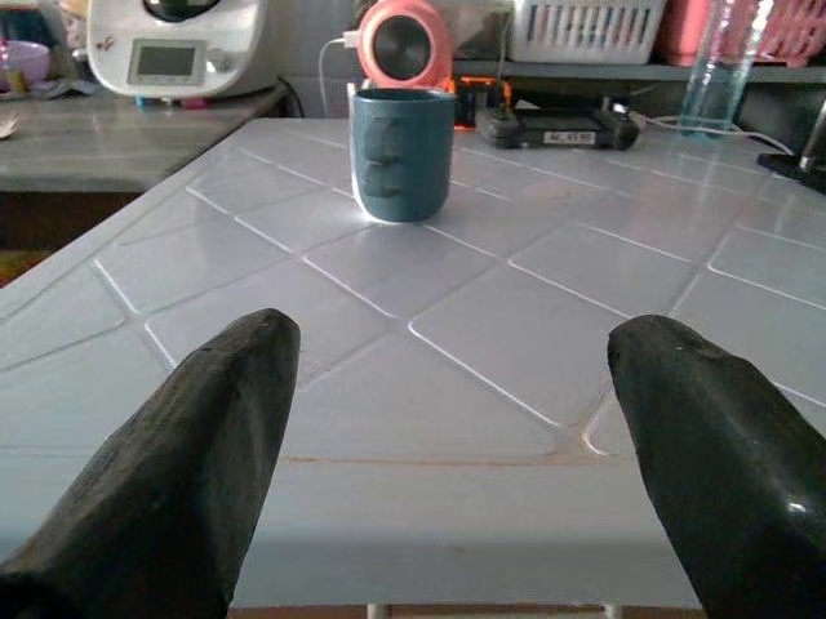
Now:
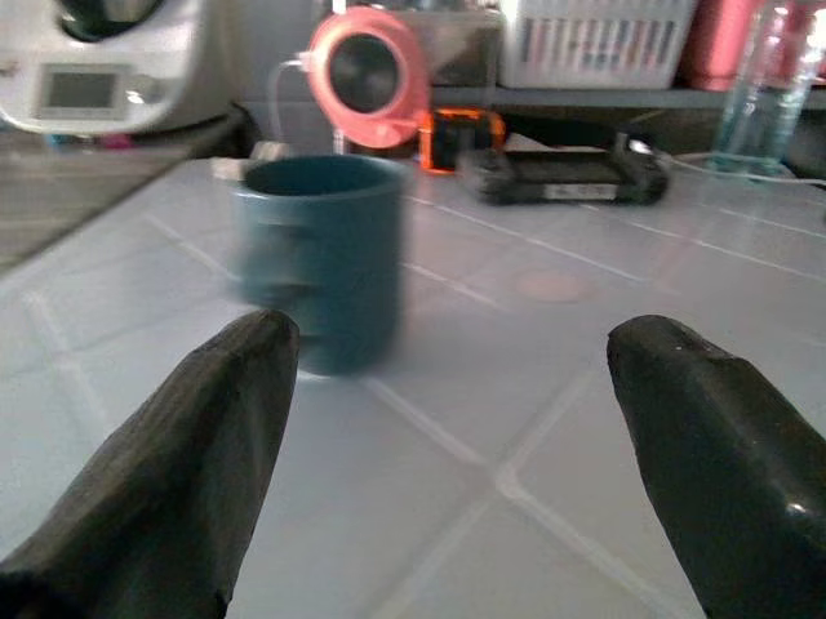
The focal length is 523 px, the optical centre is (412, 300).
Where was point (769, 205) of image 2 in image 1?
[717, 152]
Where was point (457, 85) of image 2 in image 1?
[475, 59]
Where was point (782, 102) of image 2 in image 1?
[732, 75]
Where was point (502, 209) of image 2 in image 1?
[510, 151]
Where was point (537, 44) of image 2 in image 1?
[540, 26]
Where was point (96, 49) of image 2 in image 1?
[177, 28]
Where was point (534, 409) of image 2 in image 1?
[532, 239]
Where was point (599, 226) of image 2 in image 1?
[583, 161]
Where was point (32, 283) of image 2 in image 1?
[184, 184]
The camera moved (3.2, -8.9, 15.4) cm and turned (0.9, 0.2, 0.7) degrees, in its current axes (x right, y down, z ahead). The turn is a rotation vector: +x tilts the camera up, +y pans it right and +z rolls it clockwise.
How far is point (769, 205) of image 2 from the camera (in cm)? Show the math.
Same point in image 1: (717, 152)
Lens distortion: small
Without the rotation = (717, 152) rotated by (-0.9, -0.2, -0.7) degrees = (711, 157)
Shift in x = 711 - 769 = -58 px
Pixels from centre = 711 - 412 = 299 px
Depth = (focal length * move right - pixels from centre * move ahead) / shift = (523 * 3.2 - 299 * 15.4) / (-58) = (1673.6 - 4604.6) / (-58) = -2931 / (-58) = 50.5 cm
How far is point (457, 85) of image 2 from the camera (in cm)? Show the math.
Same point in image 1: (475, 59)
Lens distortion: small
Without the rotation = (475, 59) rotated by (-0.9, -0.2, -0.7) degrees = (470, 68)
Shift in y = 68 - 85 = -17 px
Pixels from centre = 68 - 300 = -232 px
Depth = (focal length * move down - pixels from centre * move ahead) / shift = (523 * (-8.9) - (-232) * 15.4) / (-17) = (-4654.7 - (-3572.8)) / (-17) = -1081.9 / (-17) = 63.6 cm
